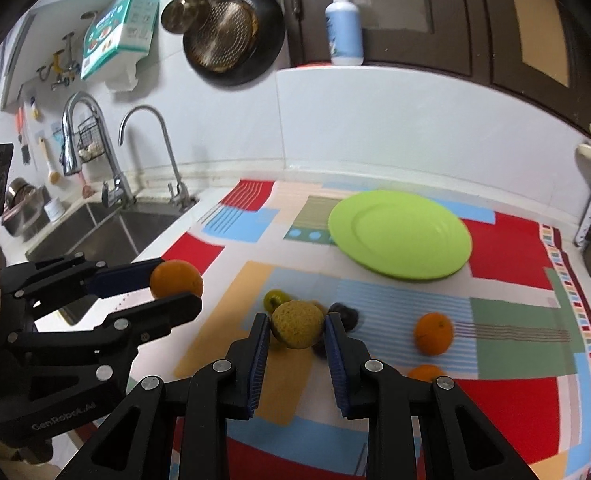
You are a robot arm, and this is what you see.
Q: i need the depth for the yellow fruit at (296, 324)
Report lengths in meters. Use a full sentence.
A: The yellow fruit at (296, 324) is at a depth of 0.104 m.
Q: Of the surface at (198, 319) and the surface at (217, 164), which is a longer way from the camera? Use a full sentence.
A: Of the surface at (198, 319) and the surface at (217, 164), the more distant from the viewpoint is the surface at (217, 164).
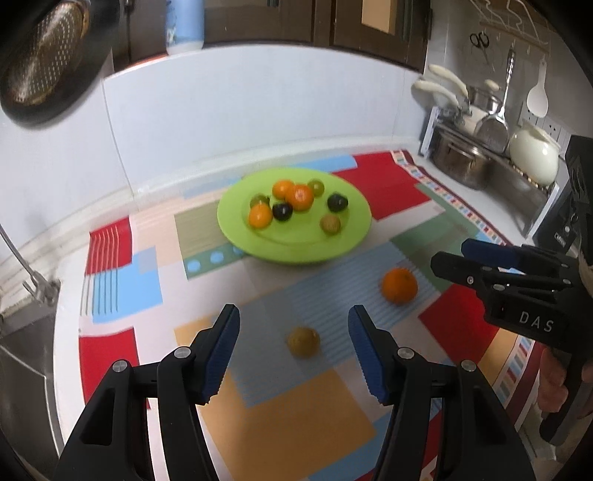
Q: i need the depth for the small yellow-brown fruit at (303, 342)
Report lengths in meters. Use a full sentence.
A: The small yellow-brown fruit at (303, 342) is at a depth of 0.181 m.
